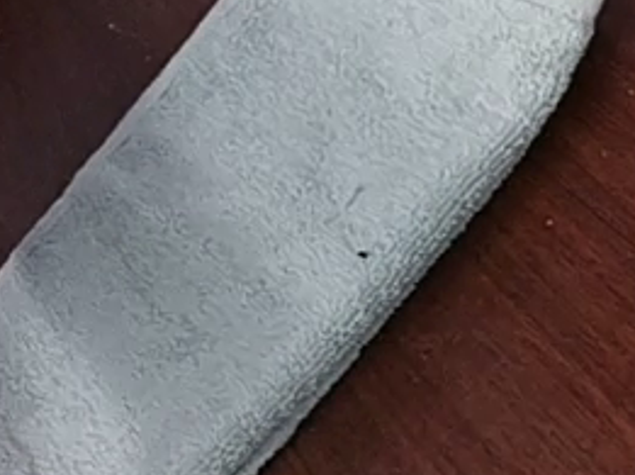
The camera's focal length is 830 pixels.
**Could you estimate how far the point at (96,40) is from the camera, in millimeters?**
334 millimeters

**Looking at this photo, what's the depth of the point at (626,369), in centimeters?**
18.9 centimeters

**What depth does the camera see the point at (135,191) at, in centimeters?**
26.9 centimeters

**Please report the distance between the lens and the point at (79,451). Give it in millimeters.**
246 millimeters

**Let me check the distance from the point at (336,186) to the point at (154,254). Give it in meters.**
0.065 meters

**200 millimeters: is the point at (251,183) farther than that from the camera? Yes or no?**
Yes

